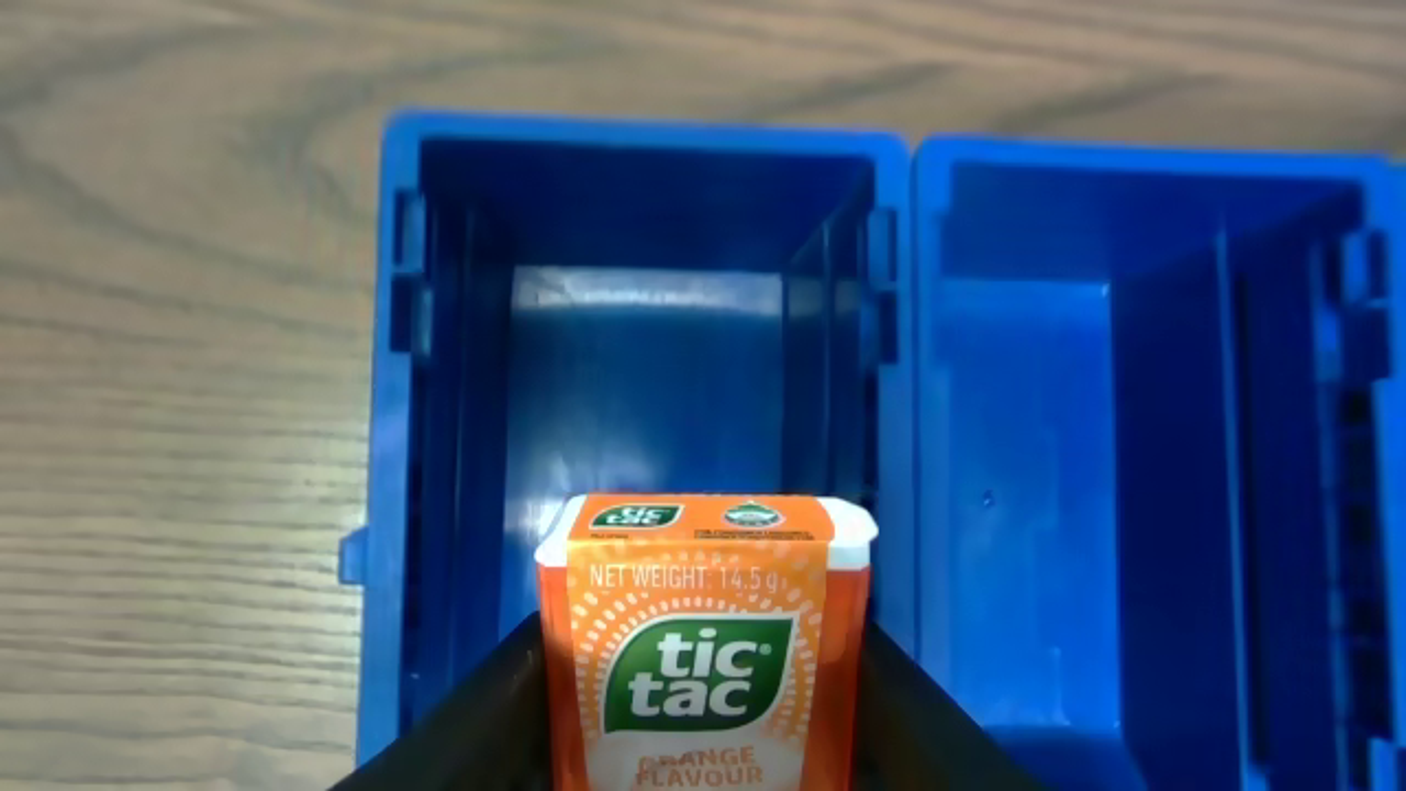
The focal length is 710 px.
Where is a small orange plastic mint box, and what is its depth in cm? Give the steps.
Pixel: (708, 658)
Edge pixels: (545, 642), (857, 642)
Apparent size = 857 − 545 = 312 px
Physical size ≈ 3.4 cm
Depth = focal length × physical size / apparent size = 710 × 3.4 / 312 = 7.7 cm
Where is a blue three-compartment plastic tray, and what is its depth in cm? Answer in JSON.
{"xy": [649, 143], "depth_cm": 13.4}
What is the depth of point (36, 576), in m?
0.197
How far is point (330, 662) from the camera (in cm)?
19.9
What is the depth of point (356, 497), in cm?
20.3
